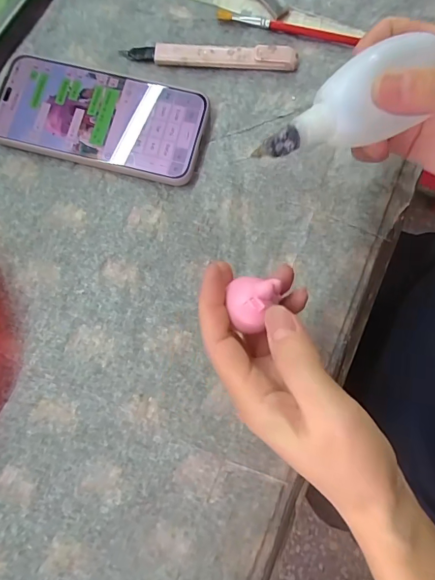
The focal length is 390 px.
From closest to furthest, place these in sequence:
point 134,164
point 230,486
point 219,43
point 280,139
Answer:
1. point 280,139
2. point 230,486
3. point 134,164
4. point 219,43

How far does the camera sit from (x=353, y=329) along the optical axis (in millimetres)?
281

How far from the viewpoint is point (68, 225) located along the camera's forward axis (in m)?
0.291

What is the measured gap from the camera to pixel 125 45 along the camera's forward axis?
31.8 cm

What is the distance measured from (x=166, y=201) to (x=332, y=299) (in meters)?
0.141

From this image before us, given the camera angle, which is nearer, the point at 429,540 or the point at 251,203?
the point at 429,540

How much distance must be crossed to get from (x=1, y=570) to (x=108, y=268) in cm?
20.4

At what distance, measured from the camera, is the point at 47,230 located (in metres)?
0.291

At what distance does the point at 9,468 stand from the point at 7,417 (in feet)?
0.107

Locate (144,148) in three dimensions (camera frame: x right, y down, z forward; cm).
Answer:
(-5.5, -10.7, 29.1)

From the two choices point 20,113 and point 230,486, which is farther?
point 20,113

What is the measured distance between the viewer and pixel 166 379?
0.880ft

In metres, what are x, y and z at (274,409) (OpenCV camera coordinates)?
(0.025, 0.053, 0.176)

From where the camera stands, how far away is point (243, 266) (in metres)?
0.282

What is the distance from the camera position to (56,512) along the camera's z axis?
0.845 feet

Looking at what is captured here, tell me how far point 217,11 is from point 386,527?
37.5 centimetres

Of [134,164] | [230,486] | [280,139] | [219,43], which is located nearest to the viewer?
[280,139]

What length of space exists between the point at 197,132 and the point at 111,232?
0.330ft

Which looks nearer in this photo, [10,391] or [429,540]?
[429,540]

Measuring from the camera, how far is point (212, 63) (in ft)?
1.006

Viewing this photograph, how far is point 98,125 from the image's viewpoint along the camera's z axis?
29.4 centimetres

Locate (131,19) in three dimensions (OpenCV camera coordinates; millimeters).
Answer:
(-73, -229, 323)

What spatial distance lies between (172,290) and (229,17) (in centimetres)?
23.3
